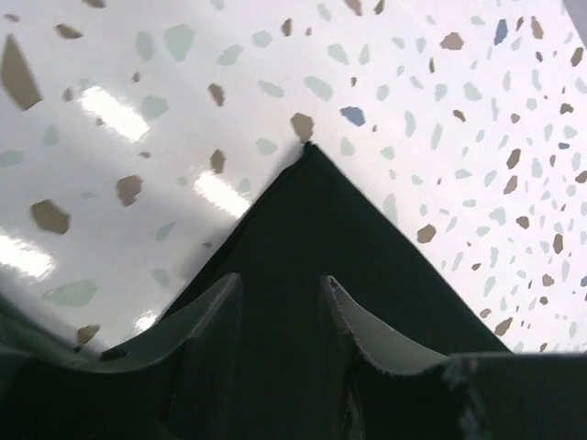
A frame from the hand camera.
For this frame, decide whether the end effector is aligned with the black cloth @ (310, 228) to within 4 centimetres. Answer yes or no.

no

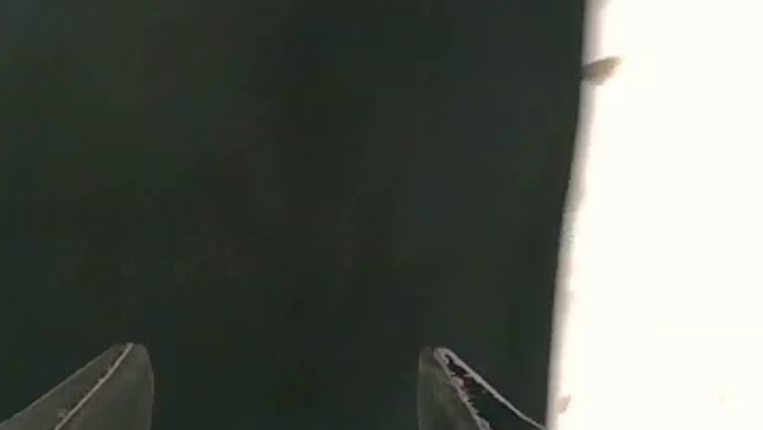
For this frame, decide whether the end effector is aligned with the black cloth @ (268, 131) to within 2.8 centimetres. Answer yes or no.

no

